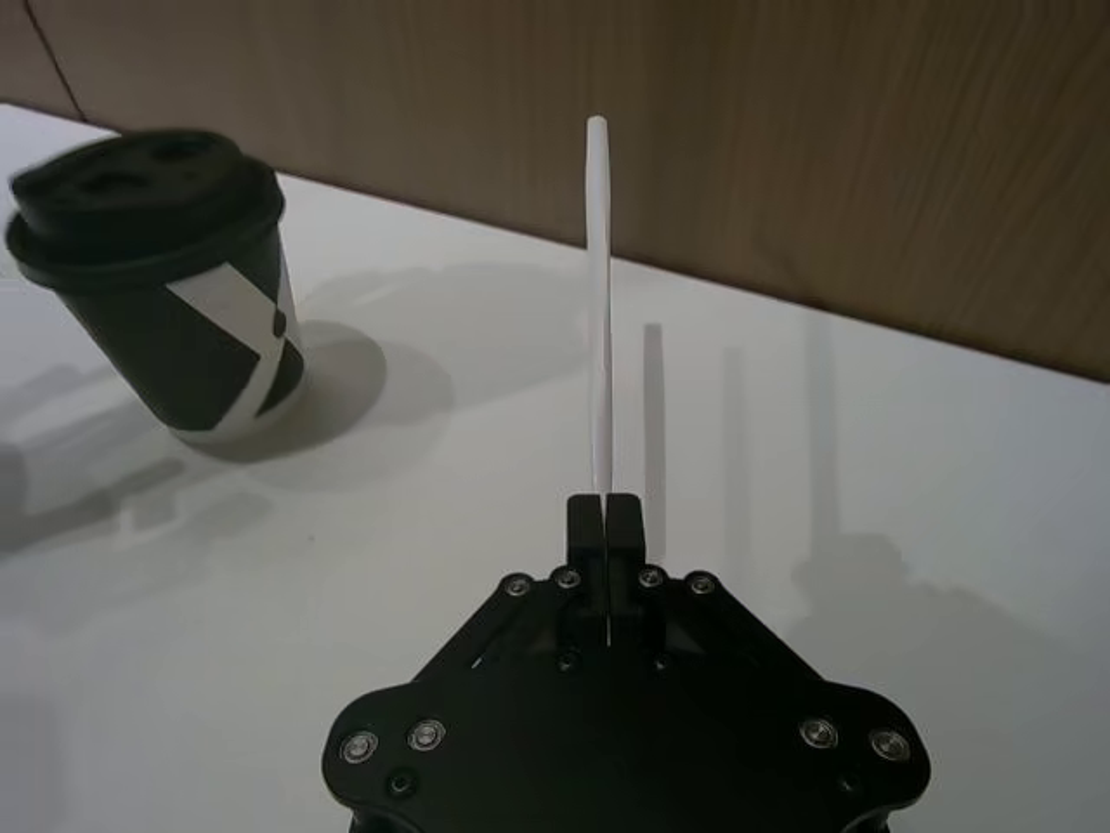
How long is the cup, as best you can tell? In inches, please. 4.3 inches.
